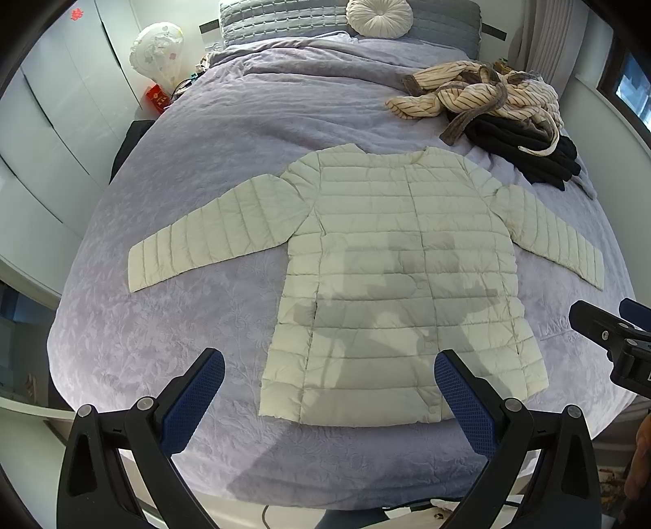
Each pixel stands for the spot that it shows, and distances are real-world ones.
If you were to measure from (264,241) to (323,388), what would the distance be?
260 millimetres

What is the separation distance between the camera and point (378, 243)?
392 mm

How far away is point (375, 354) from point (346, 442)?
124mm

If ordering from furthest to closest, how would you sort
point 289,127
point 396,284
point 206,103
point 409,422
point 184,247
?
point 206,103 > point 289,127 > point 184,247 > point 396,284 > point 409,422

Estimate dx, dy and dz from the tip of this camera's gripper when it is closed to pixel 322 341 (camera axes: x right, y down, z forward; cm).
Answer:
(-0.7, 4.6, 19.5)

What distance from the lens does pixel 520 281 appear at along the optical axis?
366 mm

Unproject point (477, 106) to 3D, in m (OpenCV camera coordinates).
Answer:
(0.381, -0.444, 0.443)

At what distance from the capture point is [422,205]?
0.42 meters

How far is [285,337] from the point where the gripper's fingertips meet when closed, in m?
0.22

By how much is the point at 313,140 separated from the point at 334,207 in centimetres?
23.9

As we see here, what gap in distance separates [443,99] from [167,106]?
1.86 m

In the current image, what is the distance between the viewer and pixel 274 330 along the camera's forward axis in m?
0.35

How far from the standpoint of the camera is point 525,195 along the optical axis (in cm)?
40.0

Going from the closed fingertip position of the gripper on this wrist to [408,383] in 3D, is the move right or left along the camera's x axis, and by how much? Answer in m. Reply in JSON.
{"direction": "right", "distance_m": 0.102}

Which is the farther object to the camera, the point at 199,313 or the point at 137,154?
the point at 137,154

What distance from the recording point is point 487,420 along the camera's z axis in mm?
61

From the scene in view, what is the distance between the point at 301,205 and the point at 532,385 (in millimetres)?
491

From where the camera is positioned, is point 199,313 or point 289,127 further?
point 289,127

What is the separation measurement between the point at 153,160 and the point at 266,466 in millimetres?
839

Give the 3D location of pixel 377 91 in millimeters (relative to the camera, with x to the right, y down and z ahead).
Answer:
(171, -655, 683)

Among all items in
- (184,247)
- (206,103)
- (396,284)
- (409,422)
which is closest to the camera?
(409,422)

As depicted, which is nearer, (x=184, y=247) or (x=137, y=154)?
(x=184, y=247)

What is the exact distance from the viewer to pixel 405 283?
1.168ft

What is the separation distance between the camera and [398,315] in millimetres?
336

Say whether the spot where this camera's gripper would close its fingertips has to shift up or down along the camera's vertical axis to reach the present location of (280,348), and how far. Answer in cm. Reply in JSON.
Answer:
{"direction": "down", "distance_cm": 5.8}

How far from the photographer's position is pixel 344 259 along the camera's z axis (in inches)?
15.06

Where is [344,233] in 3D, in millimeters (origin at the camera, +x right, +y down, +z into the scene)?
(27, -76, 408)
